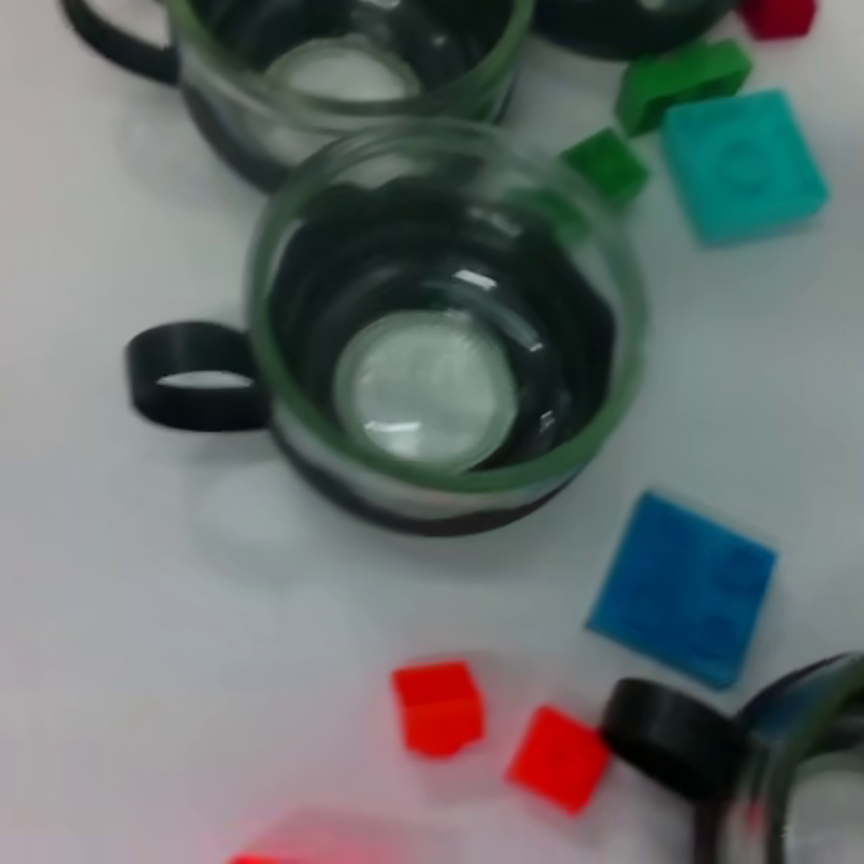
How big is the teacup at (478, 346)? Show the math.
Real size: about 7.4 cm
Edge pixels: (257, 243), (624, 414)
Size in pixels = sqrt((624 - 257)^2 + (414 - 243)^2) = 405 px
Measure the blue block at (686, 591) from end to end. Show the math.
Real size: about 3.2 cm
Edge pixels: (615, 557), (754, 624)
Size in pixels = sqrt((754 - 615)^2 + (624 - 557)^2) = 154 px
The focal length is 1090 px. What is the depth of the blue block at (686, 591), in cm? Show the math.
Distance = focal length * real size / size in pixels = 1090 * 3.2 / 154 = 22.6 cm
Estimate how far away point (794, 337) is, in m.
0.262
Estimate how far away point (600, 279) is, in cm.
21.9
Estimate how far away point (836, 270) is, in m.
0.270
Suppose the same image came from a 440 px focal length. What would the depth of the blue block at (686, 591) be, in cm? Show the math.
Distance = focal length * real size / size in pixels = 440 * 3.2 / 154 = 9.1 cm
